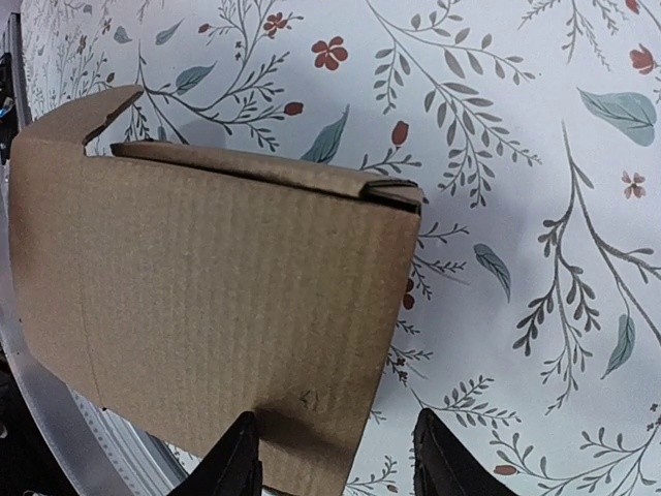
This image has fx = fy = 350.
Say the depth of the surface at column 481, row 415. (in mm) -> about 130 mm
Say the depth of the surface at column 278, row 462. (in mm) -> about 95 mm
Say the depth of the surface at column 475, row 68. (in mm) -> about 113 mm
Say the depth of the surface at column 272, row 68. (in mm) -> about 148 mm
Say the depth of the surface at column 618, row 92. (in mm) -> about 91 mm
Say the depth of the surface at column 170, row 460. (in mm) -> about 254 mm
